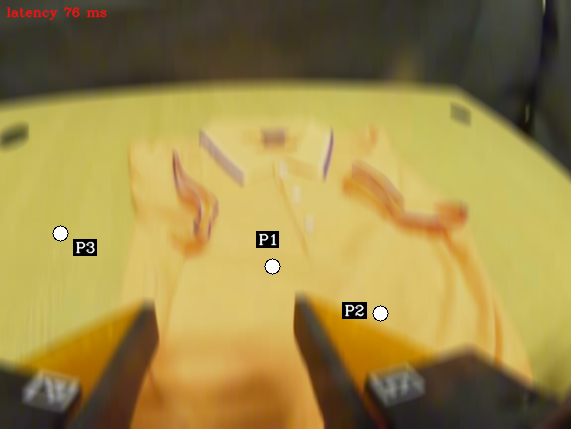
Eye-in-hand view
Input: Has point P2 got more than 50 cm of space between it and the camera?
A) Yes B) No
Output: B
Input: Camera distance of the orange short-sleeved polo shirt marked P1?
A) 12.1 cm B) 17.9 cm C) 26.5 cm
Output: C
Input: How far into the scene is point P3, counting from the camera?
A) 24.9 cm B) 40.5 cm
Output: A
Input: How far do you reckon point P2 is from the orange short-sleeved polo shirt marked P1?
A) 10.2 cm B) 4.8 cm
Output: A
